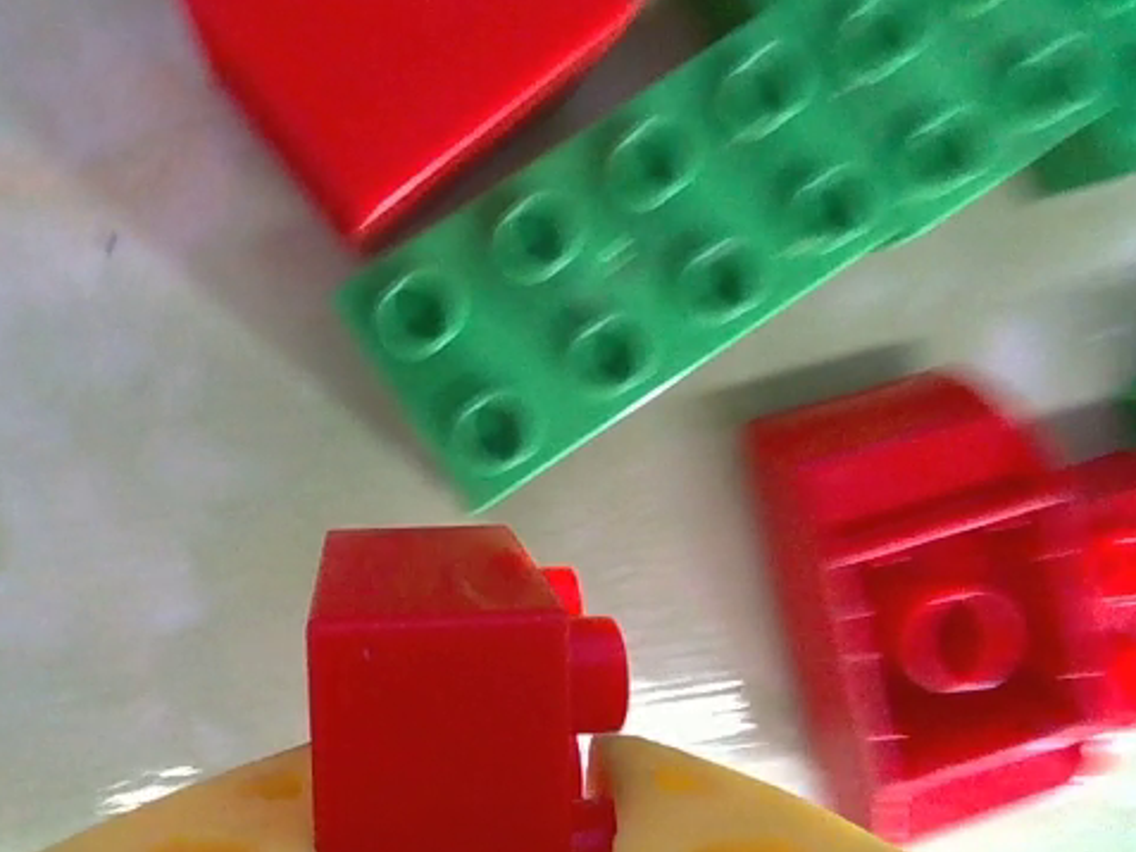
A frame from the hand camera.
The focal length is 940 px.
(1) Suppose a lens blur is added that grows stronger with distance from the camera. Which of the red lego at (458, 681) or the green brick at (520, 324) would be more blurred?
Solution: The green brick
(2) Were the photo printed and hung upside down on a wall, which of the green brick at (520, 324) or the red lego at (458, 681) would be seen nearer the ceiling?
Solution: The red lego
